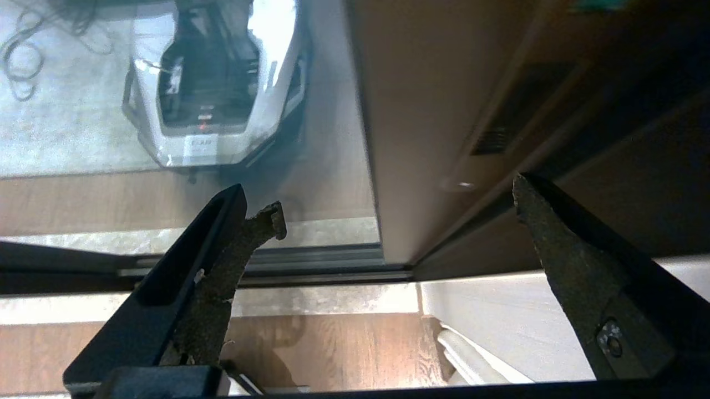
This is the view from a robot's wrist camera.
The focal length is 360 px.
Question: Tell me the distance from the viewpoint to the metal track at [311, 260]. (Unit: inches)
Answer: 47.6 in

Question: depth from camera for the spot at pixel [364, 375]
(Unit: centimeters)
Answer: 123.3 cm

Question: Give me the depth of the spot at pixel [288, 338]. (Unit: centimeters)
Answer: 128.0 cm

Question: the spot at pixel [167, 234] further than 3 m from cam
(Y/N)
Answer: N

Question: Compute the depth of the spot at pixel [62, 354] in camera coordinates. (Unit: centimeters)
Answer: 128.8 cm

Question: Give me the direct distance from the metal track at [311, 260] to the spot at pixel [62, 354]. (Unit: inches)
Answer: 38.9 in

